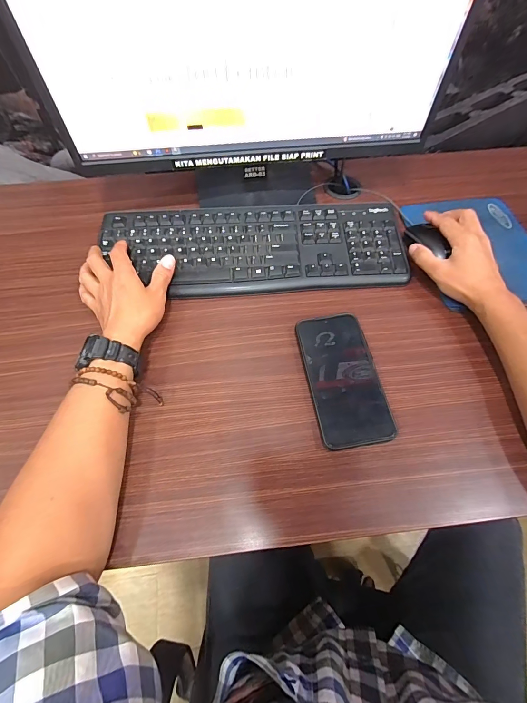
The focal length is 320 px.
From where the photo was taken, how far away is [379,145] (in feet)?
1.55

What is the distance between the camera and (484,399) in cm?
36.7

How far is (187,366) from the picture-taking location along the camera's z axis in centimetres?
38.9

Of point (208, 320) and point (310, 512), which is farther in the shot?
point (208, 320)

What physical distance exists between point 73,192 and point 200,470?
54.4 centimetres

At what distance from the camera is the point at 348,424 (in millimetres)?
344

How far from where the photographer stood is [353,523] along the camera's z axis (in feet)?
1.01

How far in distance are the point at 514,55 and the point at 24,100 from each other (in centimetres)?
77.5

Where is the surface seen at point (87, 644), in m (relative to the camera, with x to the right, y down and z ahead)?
(-0.115, 0.191, 0.209)

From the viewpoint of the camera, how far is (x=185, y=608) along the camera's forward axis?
0.88m

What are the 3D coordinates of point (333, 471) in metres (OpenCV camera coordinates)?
(0.072, 0.124, 0.330)

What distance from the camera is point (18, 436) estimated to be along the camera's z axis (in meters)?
0.35

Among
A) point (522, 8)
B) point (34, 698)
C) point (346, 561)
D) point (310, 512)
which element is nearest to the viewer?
point (34, 698)

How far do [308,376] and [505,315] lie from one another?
0.23 metres

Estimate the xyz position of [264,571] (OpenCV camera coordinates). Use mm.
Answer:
(2, 321, 465)

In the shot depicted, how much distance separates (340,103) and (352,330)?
0.989ft

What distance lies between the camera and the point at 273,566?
47.7 centimetres

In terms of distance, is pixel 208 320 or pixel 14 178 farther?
pixel 14 178

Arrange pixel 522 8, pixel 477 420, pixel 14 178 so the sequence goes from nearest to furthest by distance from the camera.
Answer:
1. pixel 477 420
2. pixel 522 8
3. pixel 14 178

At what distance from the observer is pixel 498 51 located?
50.3 centimetres

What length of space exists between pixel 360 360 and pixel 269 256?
0.19 meters

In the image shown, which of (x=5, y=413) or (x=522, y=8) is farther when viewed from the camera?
(x=522, y=8)
